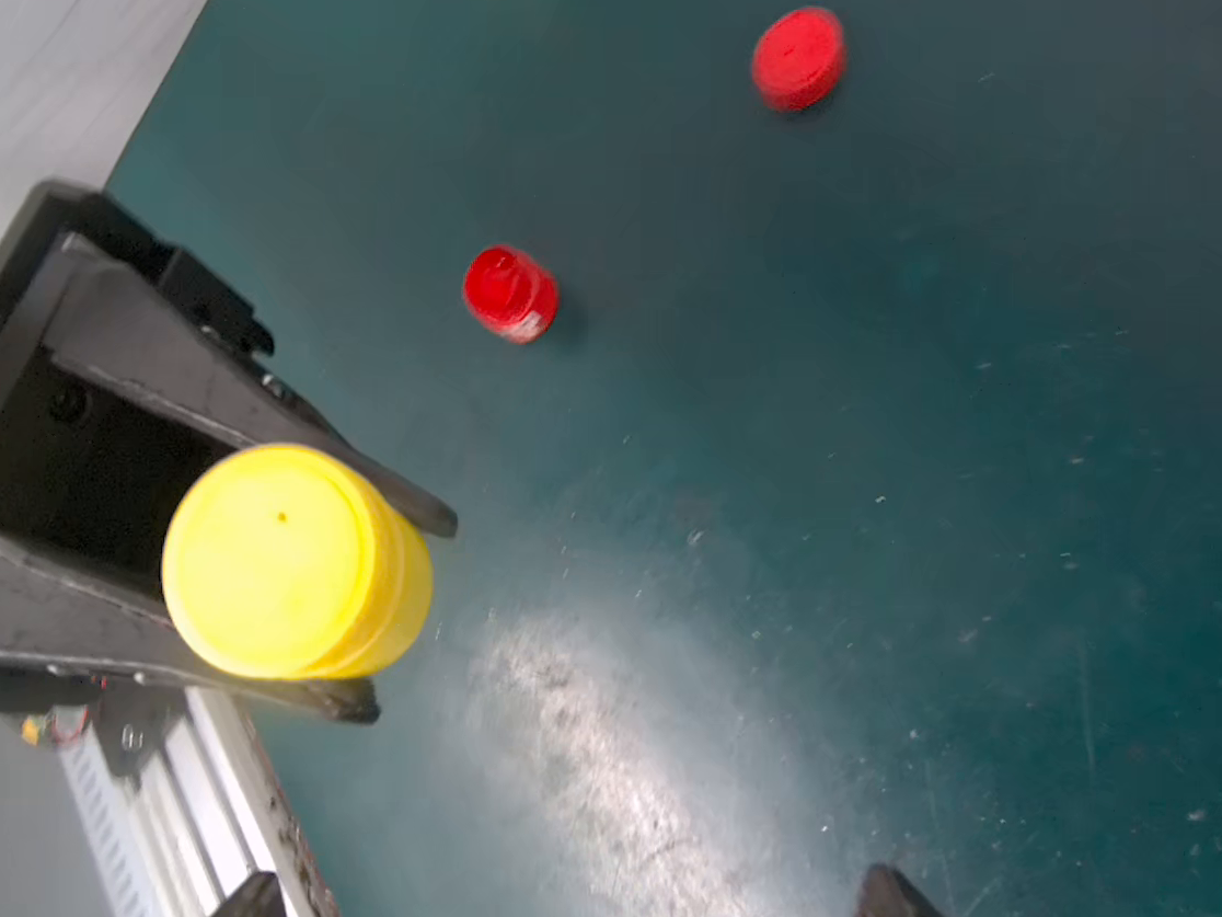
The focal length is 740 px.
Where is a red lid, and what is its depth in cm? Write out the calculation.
Pixel: (802, 55)
Edges: (779, 18), (820, 100)
Span in the image = √((820 − 779)² + (100 − 18)²) = 92 px
True span ≈ 3.8 cm
Distance = focal length × true span / span in the image = 740 × 3.8 / 92 = 30.6 cm
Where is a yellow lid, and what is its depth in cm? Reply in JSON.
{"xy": [276, 534], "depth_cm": 10.9}
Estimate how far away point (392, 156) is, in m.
0.426
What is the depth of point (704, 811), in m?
0.290
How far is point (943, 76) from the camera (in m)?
0.287
